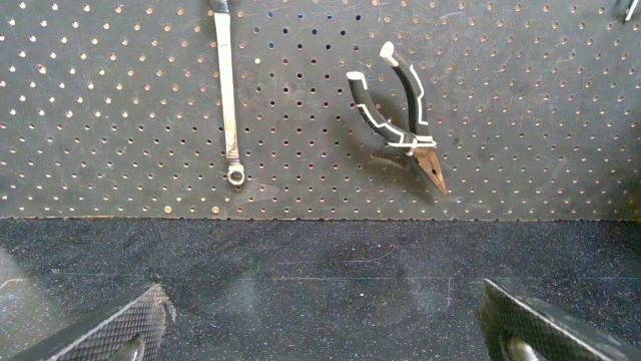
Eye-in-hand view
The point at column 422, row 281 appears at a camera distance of 0.299 metres.
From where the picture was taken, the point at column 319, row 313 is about 0.265 metres away.
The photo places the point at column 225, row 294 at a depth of 0.279 metres.
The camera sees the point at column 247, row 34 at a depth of 0.288 metres.
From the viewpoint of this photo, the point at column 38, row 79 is 0.298 metres away.
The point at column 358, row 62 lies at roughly 0.302 metres from the camera.
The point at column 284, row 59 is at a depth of 0.299 metres.
